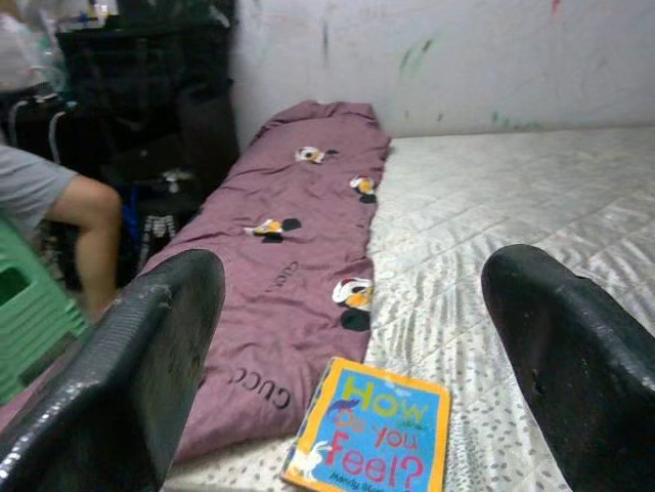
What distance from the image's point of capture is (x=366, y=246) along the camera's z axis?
2.877 feet

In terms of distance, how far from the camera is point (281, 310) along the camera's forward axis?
0.69 meters

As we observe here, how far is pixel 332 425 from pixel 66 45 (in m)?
1.30

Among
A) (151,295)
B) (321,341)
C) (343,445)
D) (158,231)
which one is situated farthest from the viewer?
(158,231)

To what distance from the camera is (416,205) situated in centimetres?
101.9

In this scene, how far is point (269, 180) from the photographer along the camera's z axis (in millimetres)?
1195

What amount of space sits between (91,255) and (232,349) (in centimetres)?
79.8

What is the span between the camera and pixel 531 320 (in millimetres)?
80

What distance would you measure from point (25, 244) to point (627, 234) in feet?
4.63

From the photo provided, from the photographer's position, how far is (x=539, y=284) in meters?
0.08

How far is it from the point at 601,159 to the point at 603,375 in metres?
1.33

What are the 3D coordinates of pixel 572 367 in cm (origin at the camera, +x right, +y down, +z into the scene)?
(4.0, 2.0, 6.8)

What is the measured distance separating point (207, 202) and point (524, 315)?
1.13 m

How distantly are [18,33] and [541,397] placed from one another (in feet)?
5.79

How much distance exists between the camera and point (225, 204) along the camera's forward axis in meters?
1.10

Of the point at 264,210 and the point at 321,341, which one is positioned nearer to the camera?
the point at 321,341

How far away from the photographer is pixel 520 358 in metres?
0.09

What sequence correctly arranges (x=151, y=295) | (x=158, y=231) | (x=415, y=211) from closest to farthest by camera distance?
(x=151, y=295) < (x=415, y=211) < (x=158, y=231)

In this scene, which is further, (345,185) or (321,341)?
(345,185)

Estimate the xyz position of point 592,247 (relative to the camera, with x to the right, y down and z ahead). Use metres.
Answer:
(0.496, 0.005, 0.785)

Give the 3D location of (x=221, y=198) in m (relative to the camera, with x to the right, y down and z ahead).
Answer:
(-0.294, -0.126, 1.140)

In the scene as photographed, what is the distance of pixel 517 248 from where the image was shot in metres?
0.09

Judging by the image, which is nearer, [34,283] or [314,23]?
[34,283]
